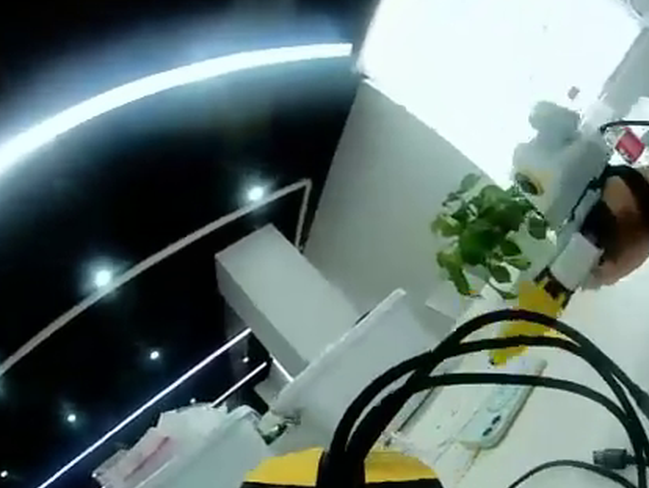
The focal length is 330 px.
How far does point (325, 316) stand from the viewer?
305.7 cm

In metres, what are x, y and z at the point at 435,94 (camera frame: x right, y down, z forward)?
(0.877, -1.249, 2.422)

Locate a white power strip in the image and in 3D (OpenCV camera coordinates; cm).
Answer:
(500,408), at (21.0, 19.1, 31.7)

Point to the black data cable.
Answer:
(612,455)

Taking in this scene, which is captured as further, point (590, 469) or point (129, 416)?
point (129, 416)

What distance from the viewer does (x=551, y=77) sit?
1.644 meters

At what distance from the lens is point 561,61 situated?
1527 mm

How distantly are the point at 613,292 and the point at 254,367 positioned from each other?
557.0cm

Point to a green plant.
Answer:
[488, 226]

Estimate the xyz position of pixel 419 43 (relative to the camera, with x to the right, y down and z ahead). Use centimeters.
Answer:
(73.5, -167.3, 227.7)

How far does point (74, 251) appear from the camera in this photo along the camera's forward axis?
217.4 cm

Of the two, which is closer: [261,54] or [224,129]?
[261,54]

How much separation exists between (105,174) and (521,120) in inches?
119.26

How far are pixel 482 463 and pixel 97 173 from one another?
2610mm

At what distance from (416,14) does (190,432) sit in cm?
293.5

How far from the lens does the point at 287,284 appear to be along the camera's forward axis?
3186mm

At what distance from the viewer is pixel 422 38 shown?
2.232 metres

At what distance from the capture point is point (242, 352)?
5.279 m

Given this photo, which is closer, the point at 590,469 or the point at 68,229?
the point at 590,469

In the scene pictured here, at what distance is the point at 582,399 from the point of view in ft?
0.691
